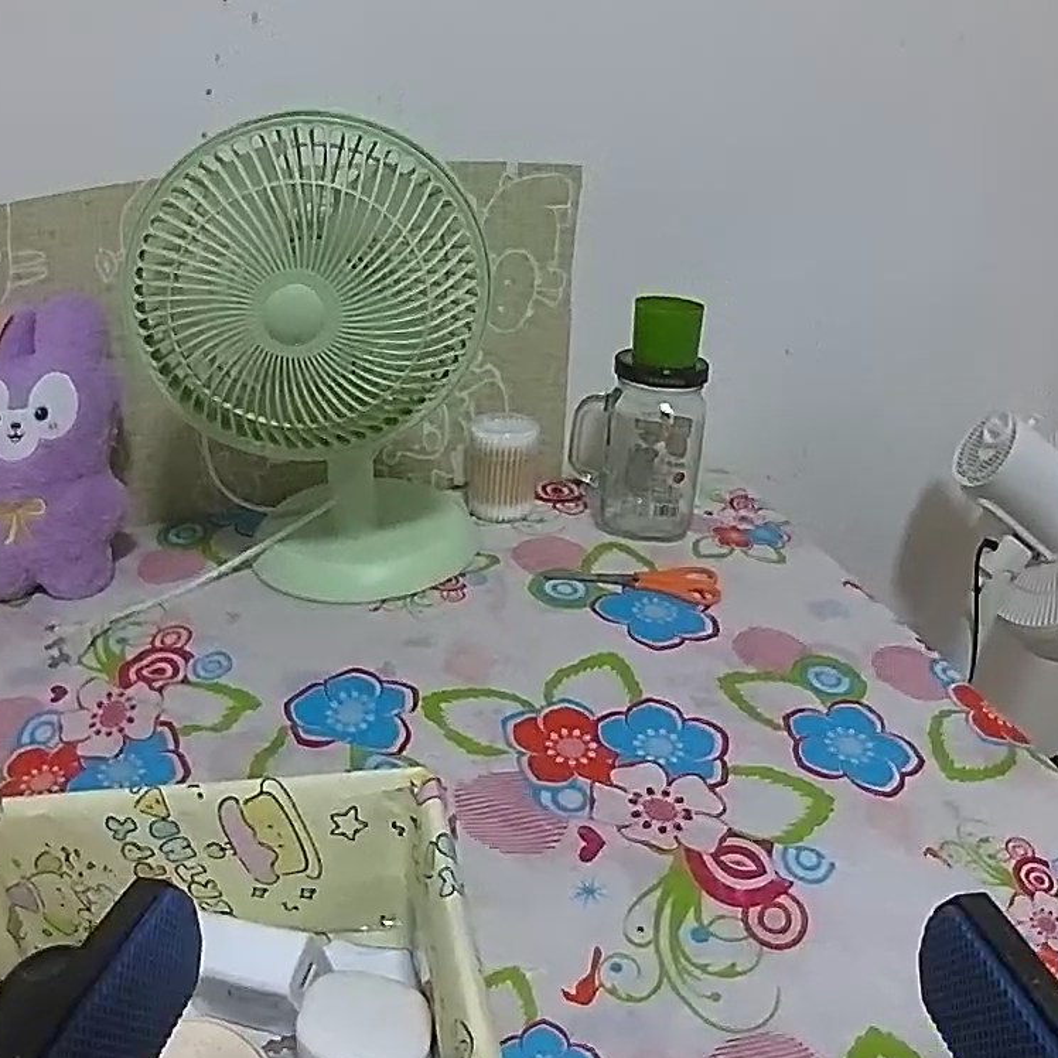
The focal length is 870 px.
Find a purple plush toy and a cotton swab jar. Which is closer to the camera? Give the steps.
Purple plush toy: pixel (45, 508), depth ≈ 54.1 cm
Cotton swab jar: pixel (501, 443), depth ≈ 67.9 cm
Compare the depths: 54.1 < 67.9
Closer: purple plush toy
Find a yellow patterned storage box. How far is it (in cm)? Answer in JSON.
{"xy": [335, 852], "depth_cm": 31.3}
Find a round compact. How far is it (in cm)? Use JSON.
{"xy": [368, 1031], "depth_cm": 26.8}
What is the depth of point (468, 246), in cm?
45.5
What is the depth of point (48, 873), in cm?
28.8
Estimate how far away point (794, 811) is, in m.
0.439
